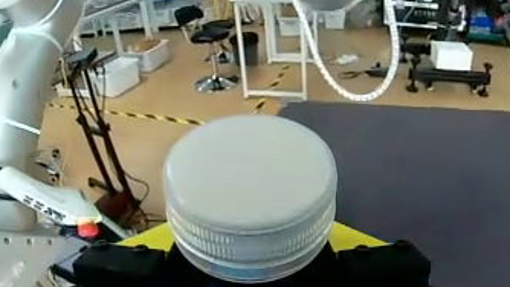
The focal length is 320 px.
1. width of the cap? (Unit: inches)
About 1.6 inches
